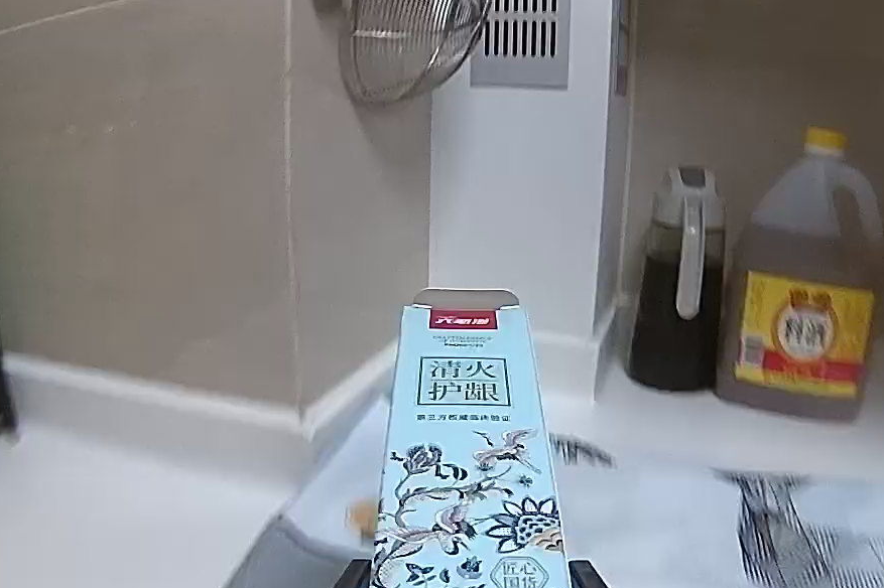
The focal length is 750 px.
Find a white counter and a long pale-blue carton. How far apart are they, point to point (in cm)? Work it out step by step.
White counter: at (93, 521), depth ~ 47.0 cm
Long pale-blue carton: at (471, 500), depth ~ 15.7 cm
Offset in the image plane ~ 27.6 cm
Depth offset = 47.0 - 15.7 = 31.3 cm
Distance = sqrt(offset in the image plane**2 + depth offset**2) = sqrt(27.6**2 + 31.3**2) = 41.7 cm
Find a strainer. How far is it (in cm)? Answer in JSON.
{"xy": [415, 7], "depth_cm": 45.6}
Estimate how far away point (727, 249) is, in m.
0.682
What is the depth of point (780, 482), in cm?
50.2
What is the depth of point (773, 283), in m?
0.612
